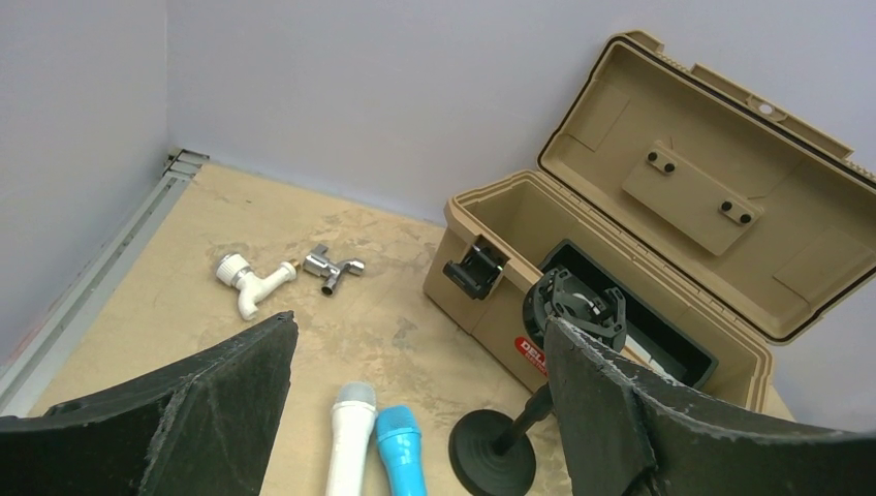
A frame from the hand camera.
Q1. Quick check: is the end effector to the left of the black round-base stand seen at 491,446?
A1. Yes.

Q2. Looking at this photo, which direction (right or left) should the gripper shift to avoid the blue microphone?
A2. Right.

